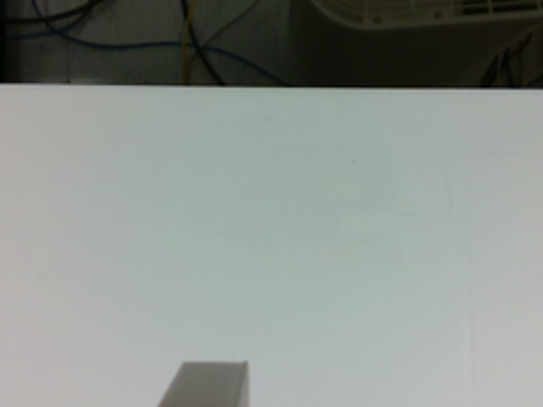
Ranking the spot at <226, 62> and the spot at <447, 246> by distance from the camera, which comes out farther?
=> The spot at <226, 62> lies farther out.
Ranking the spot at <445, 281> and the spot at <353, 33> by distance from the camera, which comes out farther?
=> The spot at <353, 33> lies farther out.
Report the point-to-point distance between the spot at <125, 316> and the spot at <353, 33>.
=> I'd say 0.632 metres.
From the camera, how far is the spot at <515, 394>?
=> Roughly 0.378 metres from the viewpoint.
